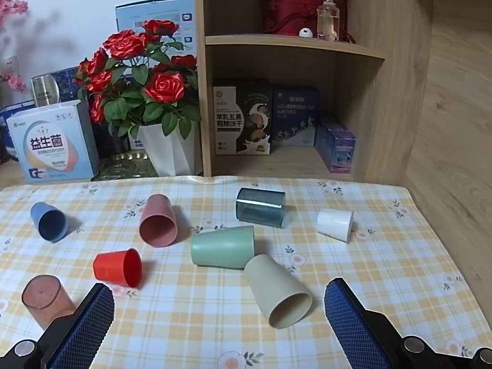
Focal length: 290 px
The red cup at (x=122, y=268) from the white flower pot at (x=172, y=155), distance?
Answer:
34.7 cm.
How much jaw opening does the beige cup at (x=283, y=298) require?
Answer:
6.2 cm.
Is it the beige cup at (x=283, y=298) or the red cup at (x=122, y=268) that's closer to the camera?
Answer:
The beige cup.
